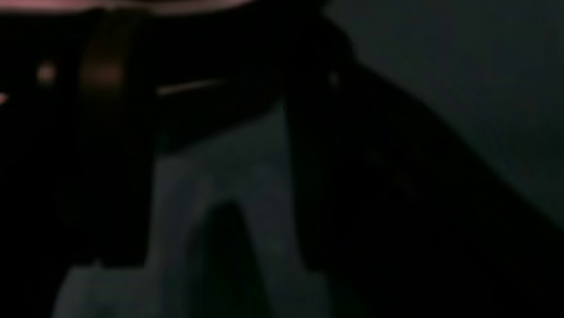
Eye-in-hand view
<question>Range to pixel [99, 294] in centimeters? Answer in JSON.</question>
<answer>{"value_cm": 15.7}</answer>
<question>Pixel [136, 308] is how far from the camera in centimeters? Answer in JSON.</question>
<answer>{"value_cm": 15.4}</answer>
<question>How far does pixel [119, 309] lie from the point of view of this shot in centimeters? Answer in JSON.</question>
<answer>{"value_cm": 15.6}</answer>
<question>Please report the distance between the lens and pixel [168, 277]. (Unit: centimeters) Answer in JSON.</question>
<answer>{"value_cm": 15.2}</answer>
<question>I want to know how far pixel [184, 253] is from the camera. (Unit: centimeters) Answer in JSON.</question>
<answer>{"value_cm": 15.0}</answer>
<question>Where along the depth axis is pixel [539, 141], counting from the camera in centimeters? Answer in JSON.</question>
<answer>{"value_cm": 13.0}</answer>
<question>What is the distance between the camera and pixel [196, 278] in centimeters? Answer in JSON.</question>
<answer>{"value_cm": 15.0}</answer>
